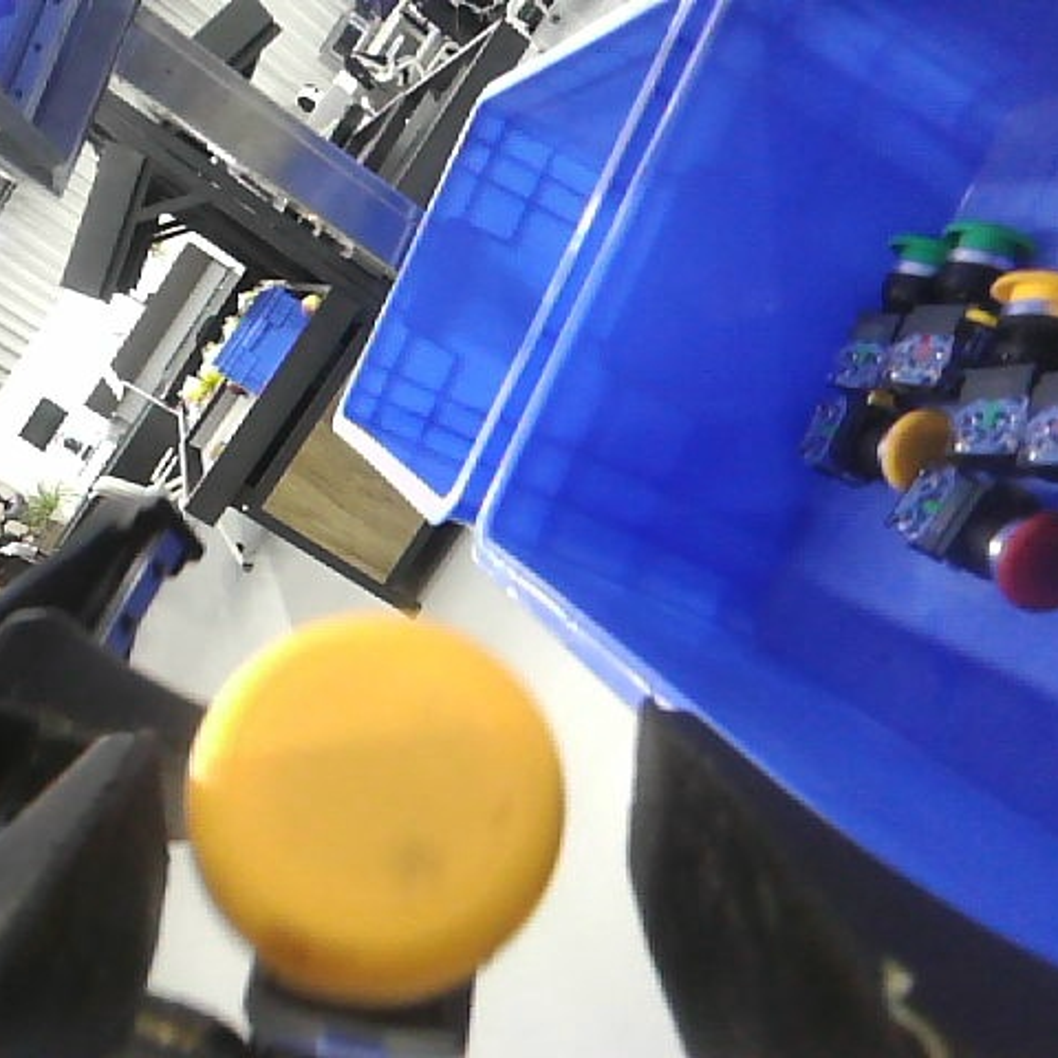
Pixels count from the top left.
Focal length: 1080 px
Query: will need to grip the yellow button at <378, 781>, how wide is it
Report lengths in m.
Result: around 0.037 metres
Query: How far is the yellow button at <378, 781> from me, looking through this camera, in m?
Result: around 0.106 metres
